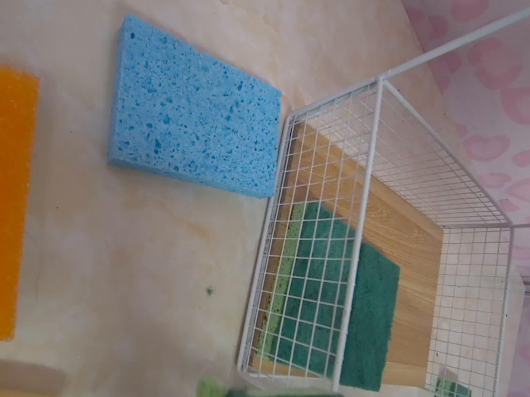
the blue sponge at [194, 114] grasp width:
3.1 inches
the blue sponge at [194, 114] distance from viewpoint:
7.9 inches
